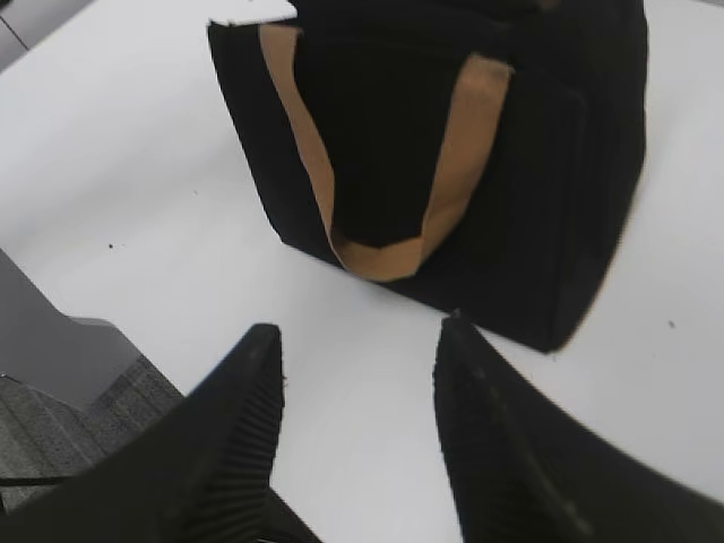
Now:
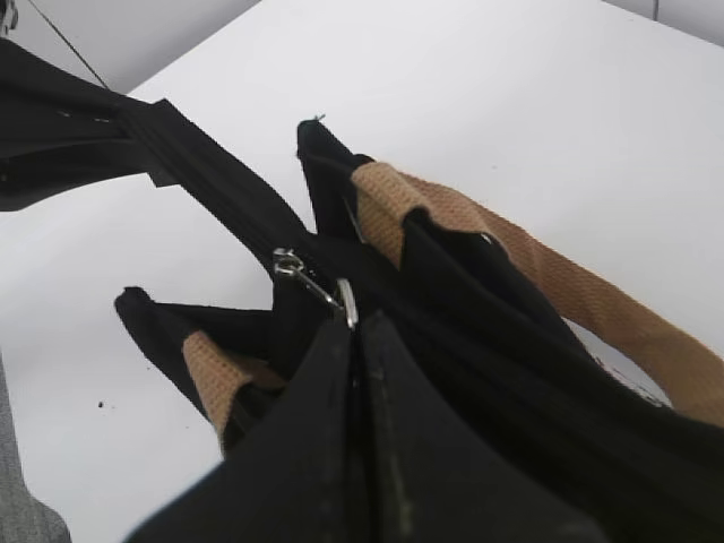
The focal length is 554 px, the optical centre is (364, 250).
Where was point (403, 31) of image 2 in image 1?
out of view
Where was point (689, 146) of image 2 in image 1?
hidden
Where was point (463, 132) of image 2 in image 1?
hidden
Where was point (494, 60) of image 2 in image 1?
out of view
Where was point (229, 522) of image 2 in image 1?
on the gripper
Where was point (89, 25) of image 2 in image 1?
out of view
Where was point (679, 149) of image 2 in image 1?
hidden
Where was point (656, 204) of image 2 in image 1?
hidden
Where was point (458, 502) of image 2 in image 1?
on the gripper
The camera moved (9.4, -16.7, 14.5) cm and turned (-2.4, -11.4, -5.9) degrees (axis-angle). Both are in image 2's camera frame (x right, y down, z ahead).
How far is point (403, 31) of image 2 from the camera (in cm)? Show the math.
Same point in image 1: out of view, so can't triangulate
Depth by eye ≈ 54.6 cm
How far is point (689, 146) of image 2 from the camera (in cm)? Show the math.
Same point in image 1: hidden, so can't triangulate
Depth by eye ≈ 35.8 cm
